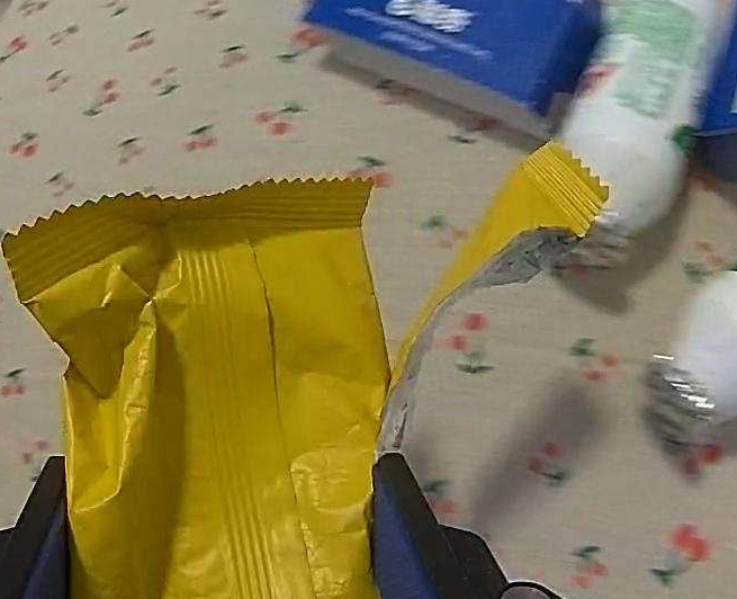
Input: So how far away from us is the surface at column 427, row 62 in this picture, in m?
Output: 0.221 m from the camera.
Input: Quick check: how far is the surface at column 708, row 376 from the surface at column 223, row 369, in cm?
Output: Straight line: 12.0 cm.
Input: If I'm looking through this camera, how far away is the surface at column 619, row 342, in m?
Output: The surface at column 619, row 342 sits about 0.197 m away.
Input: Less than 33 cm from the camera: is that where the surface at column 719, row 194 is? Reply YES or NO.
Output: YES.
